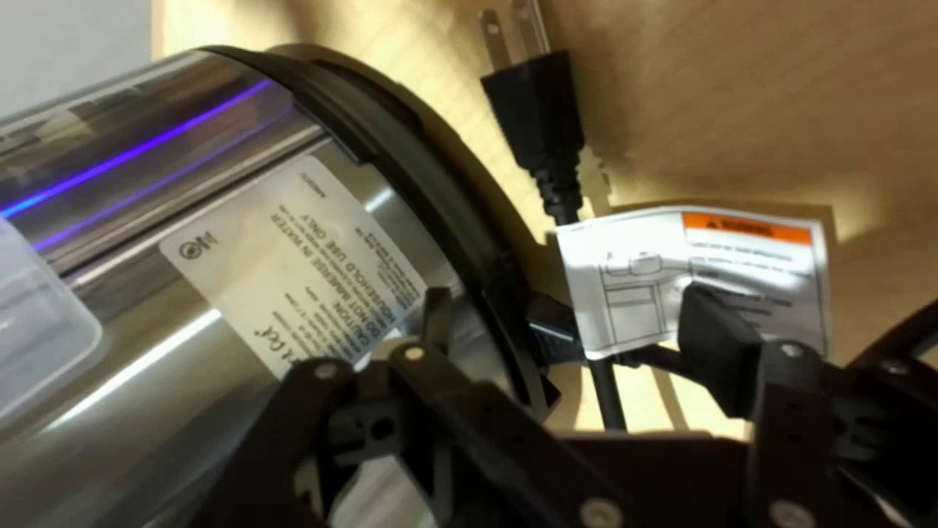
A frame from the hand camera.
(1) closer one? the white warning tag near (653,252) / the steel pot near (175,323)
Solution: The steel pot.
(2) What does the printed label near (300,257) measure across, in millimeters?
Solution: Roughly 60 millimeters.
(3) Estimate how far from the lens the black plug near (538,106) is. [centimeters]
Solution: Roughly 15.9 centimeters.
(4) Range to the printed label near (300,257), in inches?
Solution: Roughly 6.3 inches.
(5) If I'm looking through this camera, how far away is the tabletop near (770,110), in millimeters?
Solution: Roughly 137 millimeters.
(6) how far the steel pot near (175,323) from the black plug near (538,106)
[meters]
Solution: Roughly 0.116 meters.
